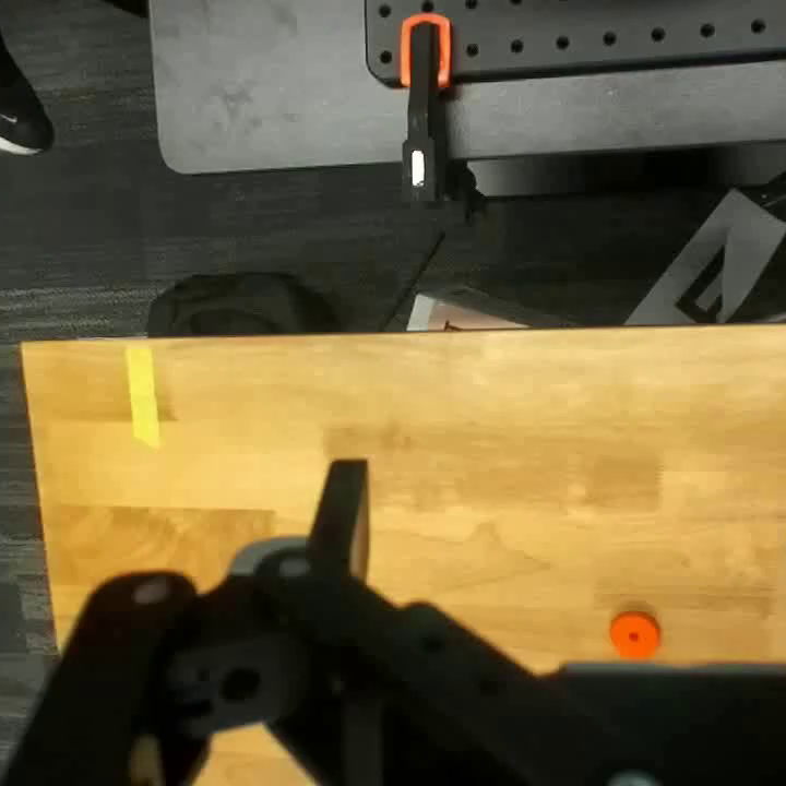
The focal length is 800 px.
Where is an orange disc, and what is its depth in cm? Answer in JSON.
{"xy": [634, 634], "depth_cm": 62.5}
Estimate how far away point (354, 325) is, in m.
1.515
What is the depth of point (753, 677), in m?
0.096
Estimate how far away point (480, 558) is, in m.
0.651
